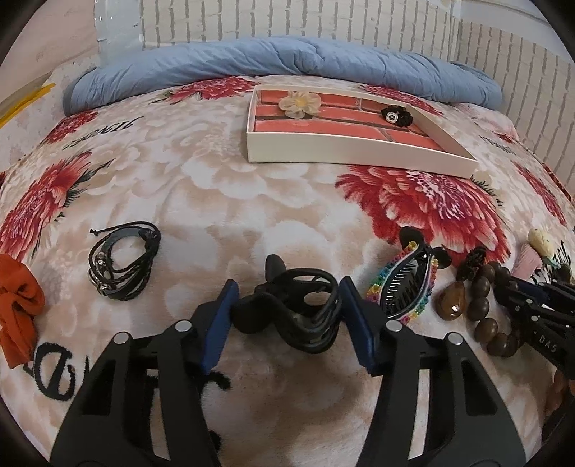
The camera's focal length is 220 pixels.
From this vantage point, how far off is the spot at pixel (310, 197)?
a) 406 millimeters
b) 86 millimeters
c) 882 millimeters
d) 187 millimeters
d

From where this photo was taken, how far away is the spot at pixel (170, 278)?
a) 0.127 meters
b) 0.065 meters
a

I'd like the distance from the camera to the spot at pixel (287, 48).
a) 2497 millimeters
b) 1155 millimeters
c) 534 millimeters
c

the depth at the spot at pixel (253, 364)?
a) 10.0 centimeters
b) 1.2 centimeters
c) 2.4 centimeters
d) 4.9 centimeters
a

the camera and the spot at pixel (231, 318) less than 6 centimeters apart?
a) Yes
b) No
b

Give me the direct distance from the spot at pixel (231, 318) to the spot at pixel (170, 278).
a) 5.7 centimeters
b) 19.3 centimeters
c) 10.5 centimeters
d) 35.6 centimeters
a

